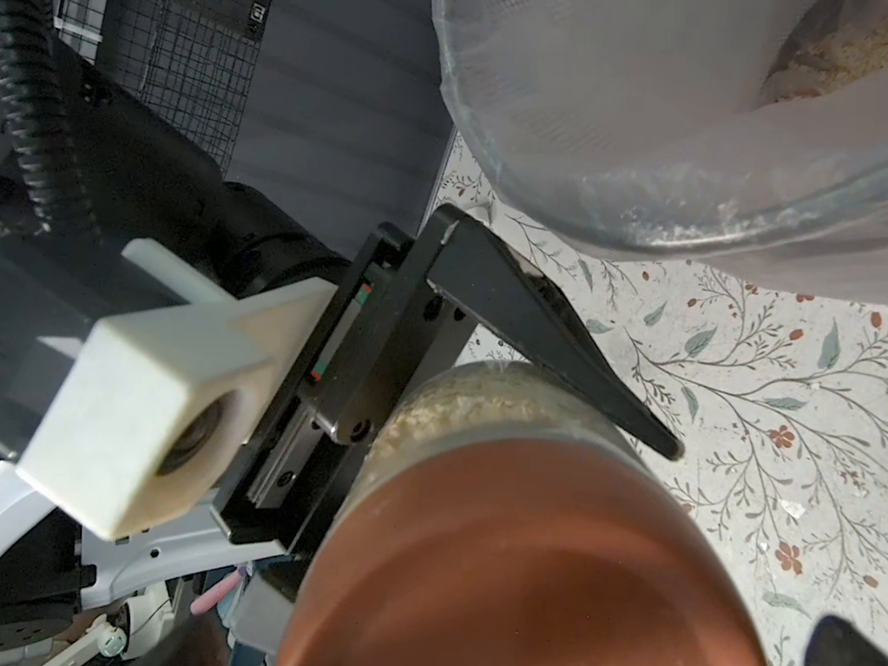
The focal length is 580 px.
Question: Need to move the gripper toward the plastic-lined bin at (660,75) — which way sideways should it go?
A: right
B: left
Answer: A

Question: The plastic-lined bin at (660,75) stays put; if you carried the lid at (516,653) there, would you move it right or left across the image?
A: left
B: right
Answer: B

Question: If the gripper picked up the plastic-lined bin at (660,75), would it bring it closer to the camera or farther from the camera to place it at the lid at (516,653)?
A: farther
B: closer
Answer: B

